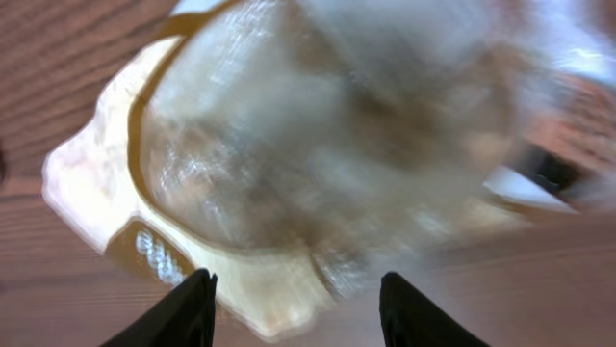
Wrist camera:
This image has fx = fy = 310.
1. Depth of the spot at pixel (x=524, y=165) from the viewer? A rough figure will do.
14 cm
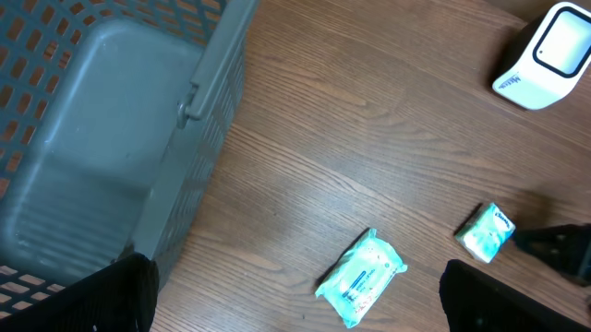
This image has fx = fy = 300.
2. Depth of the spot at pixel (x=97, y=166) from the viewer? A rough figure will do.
42 cm
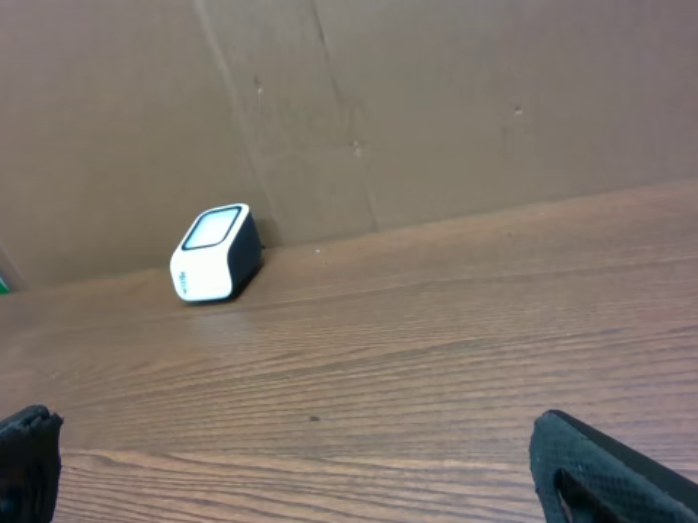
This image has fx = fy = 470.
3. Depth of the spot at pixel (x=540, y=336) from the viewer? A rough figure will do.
38 cm
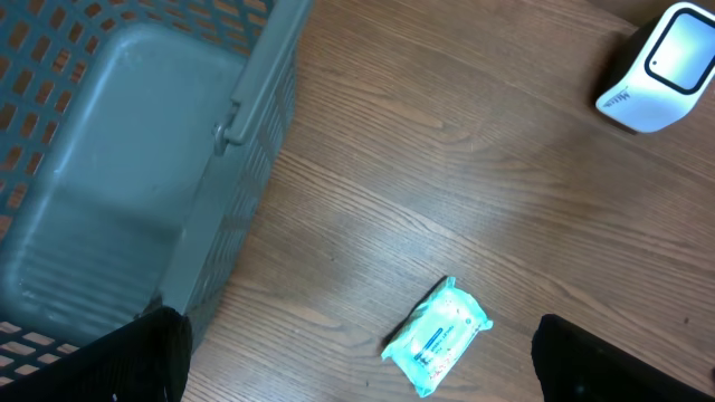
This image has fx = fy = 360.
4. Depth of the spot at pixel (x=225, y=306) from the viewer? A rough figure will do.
43 cm
